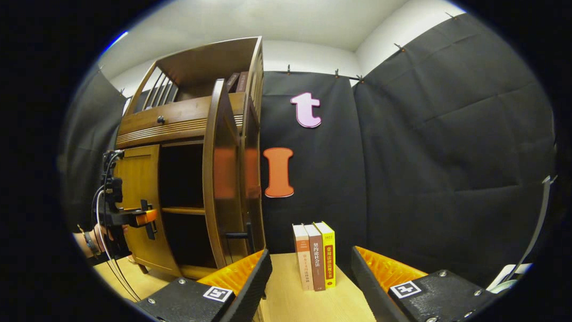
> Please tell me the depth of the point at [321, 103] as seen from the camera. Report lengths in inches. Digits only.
45.4
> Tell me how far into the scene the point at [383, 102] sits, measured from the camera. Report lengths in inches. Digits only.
36.2
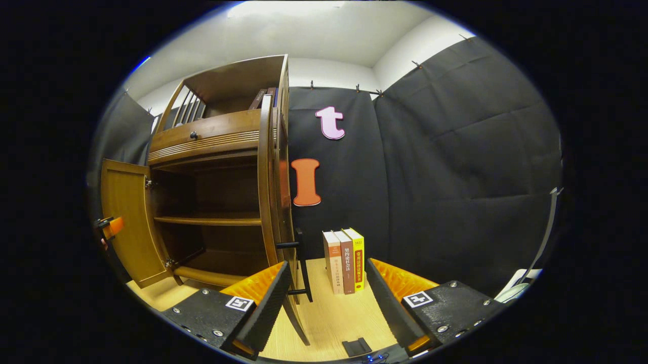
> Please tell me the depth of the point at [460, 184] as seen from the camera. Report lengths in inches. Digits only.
23.0
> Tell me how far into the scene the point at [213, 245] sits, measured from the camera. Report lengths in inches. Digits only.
29.6
